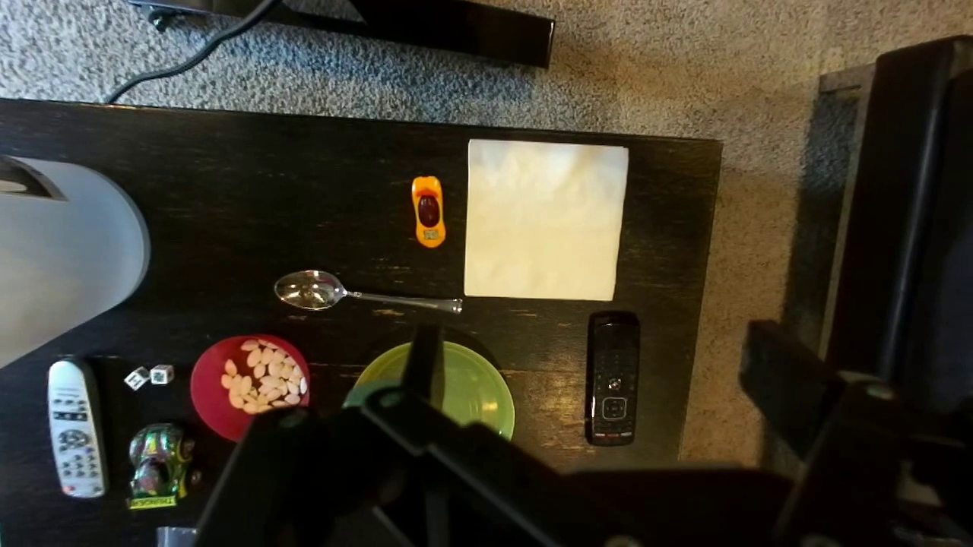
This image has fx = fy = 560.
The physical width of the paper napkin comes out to 167 mm.
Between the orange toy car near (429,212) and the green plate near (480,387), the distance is 206 mm.
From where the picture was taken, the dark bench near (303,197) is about 580 mm away.
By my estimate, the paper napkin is 595 mm from the camera.
